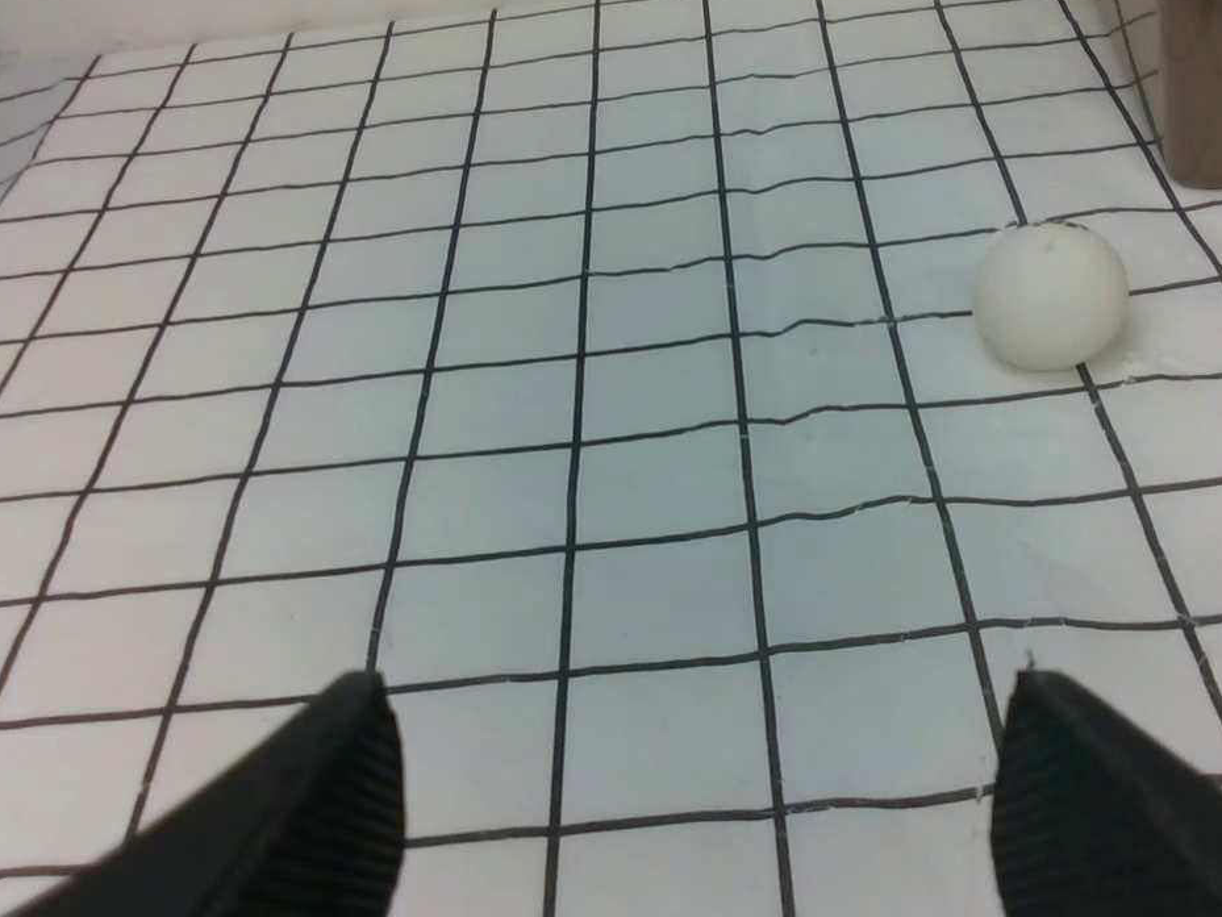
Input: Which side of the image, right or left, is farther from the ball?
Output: Left.
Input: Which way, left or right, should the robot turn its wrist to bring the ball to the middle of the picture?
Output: Right.
